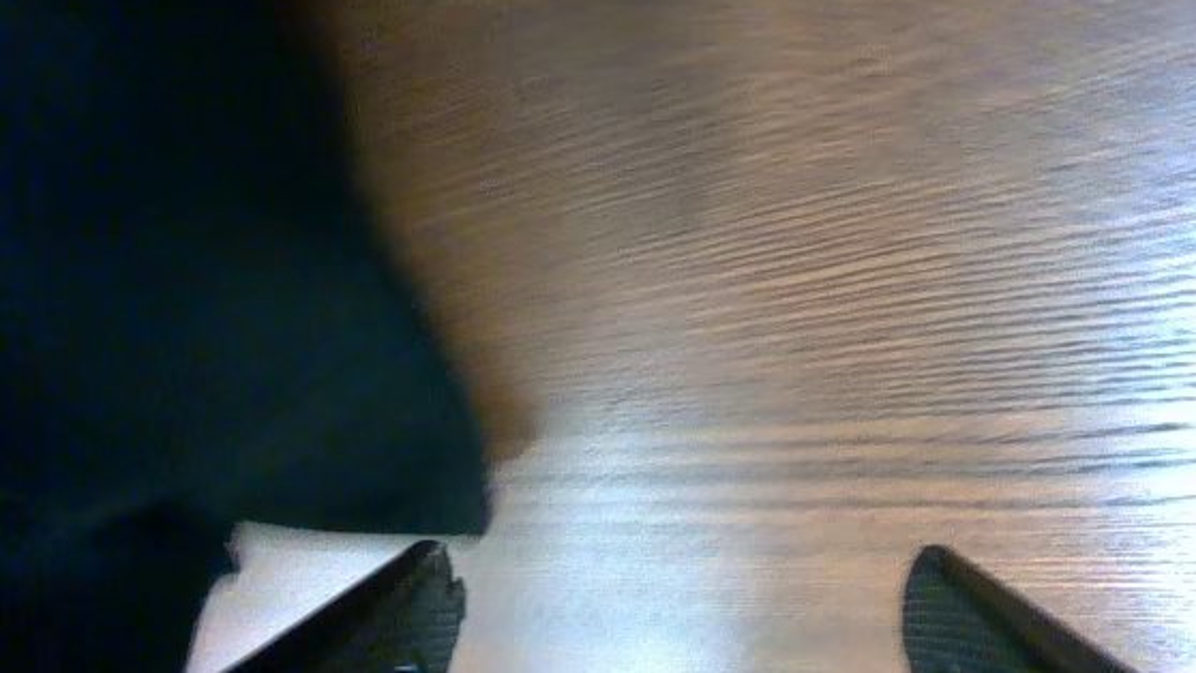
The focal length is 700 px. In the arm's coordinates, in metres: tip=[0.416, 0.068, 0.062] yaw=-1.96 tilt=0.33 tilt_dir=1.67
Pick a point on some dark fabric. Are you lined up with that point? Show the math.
Dark fabric: at (230, 391)
Where the gripper would land: (772, 321)
Error right in the image: about -0.125 m
Error up in the image: about -0.025 m
Image right, in the arm's axes = (cos(yaw), sin(yaw)) = (cos(-1.96), sin(-1.96)) = (-0.379, -0.925)
Image up, in the arm's axes = (-sin(yaw), cos(yaw)) = (0.925, -0.379)
Move = error right * image right + error up * image up = -0.125 * (-0.379, -0.925) + (-0.025) * (0.925, -0.379) = (0.024, 0.125) m
New position = tip + move = (0.416, 0.068) + (0.024, 0.125) = (0.440, 0.193) m
Distance to move = sqrt(0.024^2 + 0.125^2) = 0.127 m
Lined up (within 0.02 m)? 0.127 >= 0.02, so no
